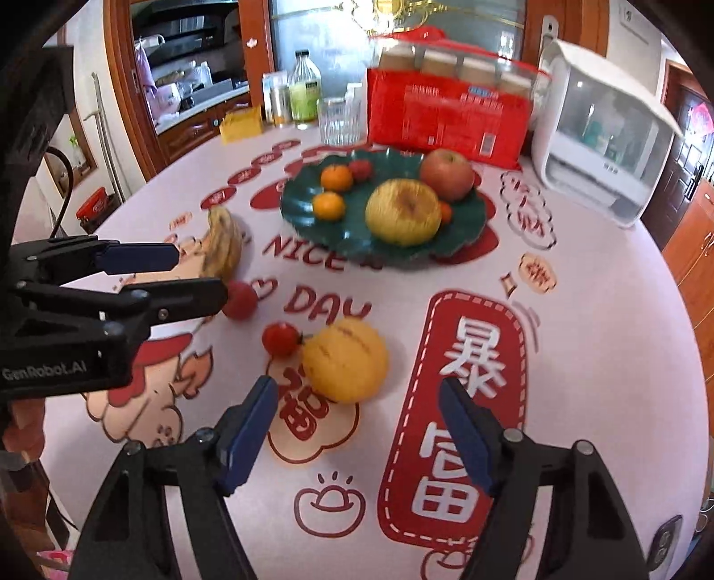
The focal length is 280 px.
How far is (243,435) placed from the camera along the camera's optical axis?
0.077m

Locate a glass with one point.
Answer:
(338, 119)

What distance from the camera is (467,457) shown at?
7.9 centimetres

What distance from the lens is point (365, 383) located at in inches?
5.95

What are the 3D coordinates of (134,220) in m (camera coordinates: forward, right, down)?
(0.345, -0.396, -0.154)

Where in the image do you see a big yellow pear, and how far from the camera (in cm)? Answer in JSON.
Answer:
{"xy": [404, 212], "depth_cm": 22.7}

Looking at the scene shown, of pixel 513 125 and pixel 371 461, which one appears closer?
pixel 371 461

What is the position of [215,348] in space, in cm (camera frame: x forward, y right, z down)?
(20.7, -12.0, 3.5)

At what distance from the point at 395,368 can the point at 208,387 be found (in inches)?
5.82

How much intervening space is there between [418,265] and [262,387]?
0.197 meters

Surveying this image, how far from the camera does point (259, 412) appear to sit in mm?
94

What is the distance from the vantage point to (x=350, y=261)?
10.29 inches

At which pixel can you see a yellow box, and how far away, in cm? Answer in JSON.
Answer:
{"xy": [241, 124], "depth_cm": 49.0}

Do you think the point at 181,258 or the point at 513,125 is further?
the point at 513,125

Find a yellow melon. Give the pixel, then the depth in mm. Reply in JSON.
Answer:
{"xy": [345, 360], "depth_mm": 148}

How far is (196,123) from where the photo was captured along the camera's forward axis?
106.5 cm

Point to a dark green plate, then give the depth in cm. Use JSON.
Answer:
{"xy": [313, 223], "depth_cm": 27.9}

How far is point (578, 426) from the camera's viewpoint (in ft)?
0.512

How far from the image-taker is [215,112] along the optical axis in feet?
3.766

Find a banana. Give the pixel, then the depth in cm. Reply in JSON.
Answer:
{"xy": [222, 243], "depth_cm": 23.6}

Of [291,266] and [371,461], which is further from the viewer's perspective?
[291,266]

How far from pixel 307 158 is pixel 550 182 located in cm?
44.0

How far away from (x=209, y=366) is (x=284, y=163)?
1.184 feet
